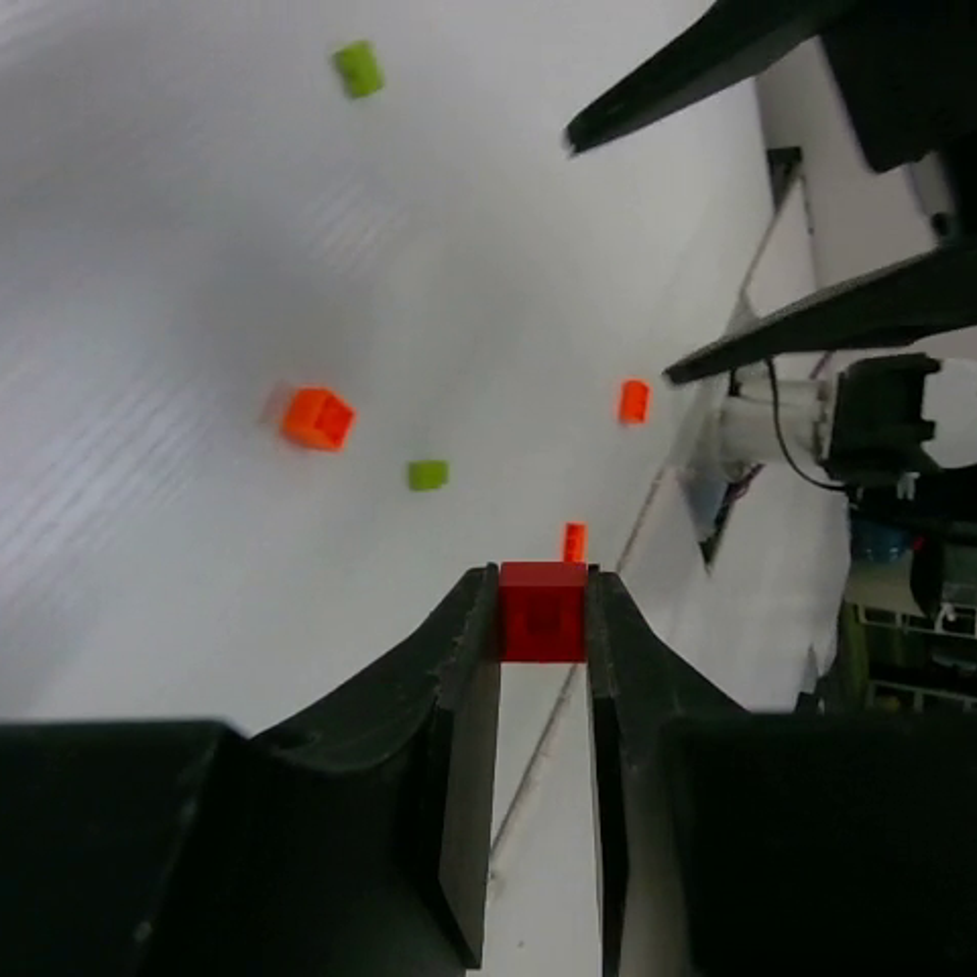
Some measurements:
Along the viewing direction, how far away is the orange lego near (320, 418)?
A. 120 cm B. 26 cm C. 56 cm
B.
narrower than 0.8 cm, the orange lego near (320, 418)?
A. Yes B. No
B.
Based on this photo, what's the distance between the lime-green brick near (357, 66) and the red lego near (542, 595)?
A. 23 cm B. 37 cm C. 14 cm
A.
what depth is the lime-green brick near (357, 66) at
A. 28 cm B. 50 cm C. 167 cm D. 92 cm
A.
